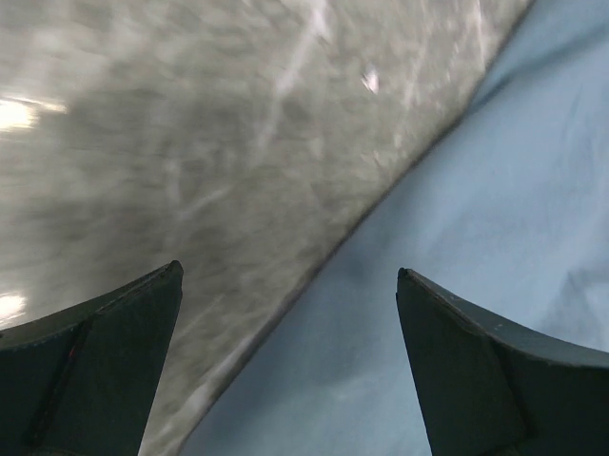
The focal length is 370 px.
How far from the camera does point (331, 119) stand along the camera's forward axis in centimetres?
18.8

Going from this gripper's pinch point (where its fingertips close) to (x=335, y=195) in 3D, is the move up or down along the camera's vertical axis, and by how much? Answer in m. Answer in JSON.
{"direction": "up", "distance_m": 0.036}

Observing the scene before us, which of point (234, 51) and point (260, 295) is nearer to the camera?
point (234, 51)

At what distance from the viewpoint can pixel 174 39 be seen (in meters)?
0.146

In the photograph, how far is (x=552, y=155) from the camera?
28.4 cm

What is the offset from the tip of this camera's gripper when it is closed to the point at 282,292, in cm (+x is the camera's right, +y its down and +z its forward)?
(-0.5, 1.5, 4.7)

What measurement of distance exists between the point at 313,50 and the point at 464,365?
151 mm

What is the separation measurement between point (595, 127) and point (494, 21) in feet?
0.491

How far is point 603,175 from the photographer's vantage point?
1.053 ft

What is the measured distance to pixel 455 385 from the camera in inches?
3.61

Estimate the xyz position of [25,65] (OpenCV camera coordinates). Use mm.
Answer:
(-95, -57, 126)

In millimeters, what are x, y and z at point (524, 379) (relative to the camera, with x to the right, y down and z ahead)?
(38, 25, 63)

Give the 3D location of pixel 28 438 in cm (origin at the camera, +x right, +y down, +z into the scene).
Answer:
(-5.3, 4.0, 7.1)

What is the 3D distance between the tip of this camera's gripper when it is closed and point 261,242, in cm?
4.0

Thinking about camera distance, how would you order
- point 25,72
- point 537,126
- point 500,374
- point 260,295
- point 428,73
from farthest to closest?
point 537,126
point 428,73
point 260,295
point 25,72
point 500,374

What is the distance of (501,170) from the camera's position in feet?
0.842

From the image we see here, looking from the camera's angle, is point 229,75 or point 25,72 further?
point 229,75

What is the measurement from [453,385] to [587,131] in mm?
308

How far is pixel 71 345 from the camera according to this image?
80 mm

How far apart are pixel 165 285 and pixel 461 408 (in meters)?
0.099

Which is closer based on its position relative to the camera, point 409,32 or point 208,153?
point 208,153

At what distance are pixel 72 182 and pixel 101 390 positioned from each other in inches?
3.33

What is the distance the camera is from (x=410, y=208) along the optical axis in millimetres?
220

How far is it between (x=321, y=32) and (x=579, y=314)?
348mm

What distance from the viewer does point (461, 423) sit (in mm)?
87

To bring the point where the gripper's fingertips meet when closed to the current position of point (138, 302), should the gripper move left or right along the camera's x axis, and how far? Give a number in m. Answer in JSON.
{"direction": "left", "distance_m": 0.043}

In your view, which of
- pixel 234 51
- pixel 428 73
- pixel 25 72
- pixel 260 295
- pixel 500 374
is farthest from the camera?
pixel 428 73
